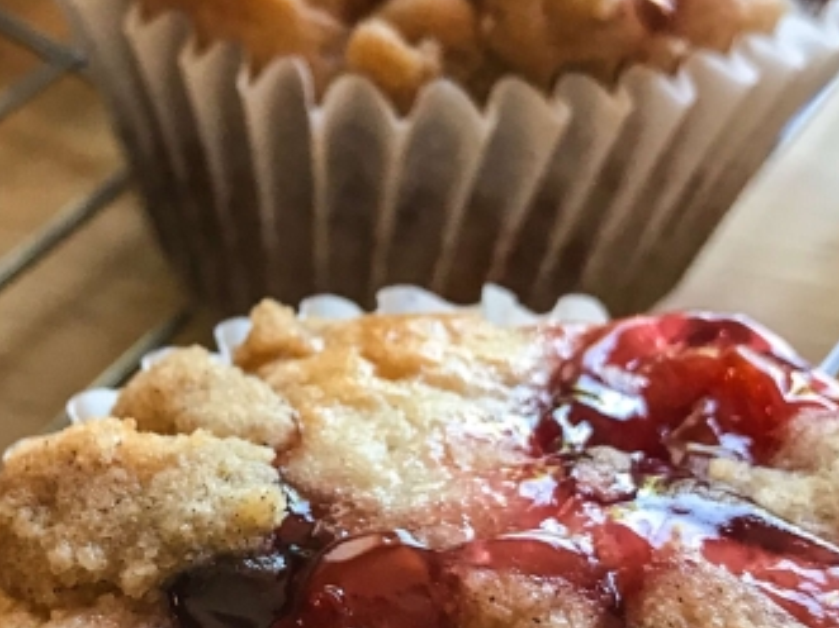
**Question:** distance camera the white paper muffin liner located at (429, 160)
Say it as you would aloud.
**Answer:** Twenty centimetres.

